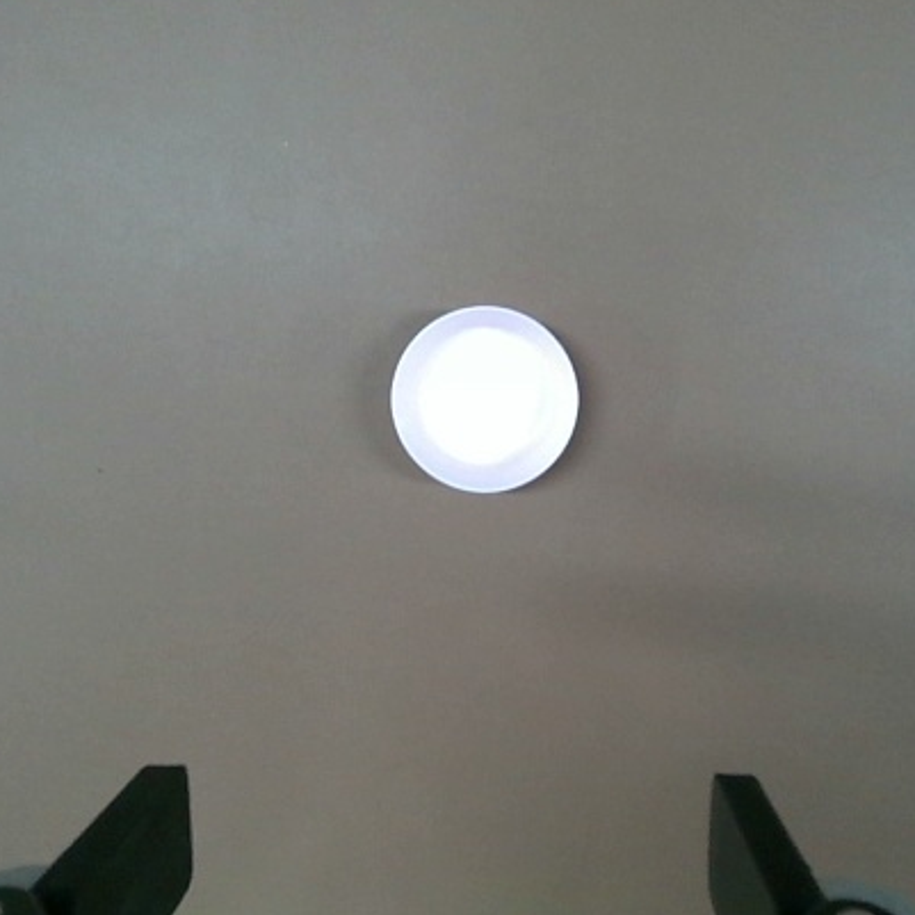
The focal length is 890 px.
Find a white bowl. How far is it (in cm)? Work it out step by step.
Position in the image: (484, 398)
Endpoints: (391, 400), (580, 400)
Size in the image = 580 − 391 = 189 px
Physical size ≈ 12.6 cm
Depth = focal length × physical size / size in the image = 890 × 12.6 / 189 = 59.3 cm
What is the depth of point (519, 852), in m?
0.663
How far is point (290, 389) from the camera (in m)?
0.607
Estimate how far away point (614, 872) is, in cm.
66.6
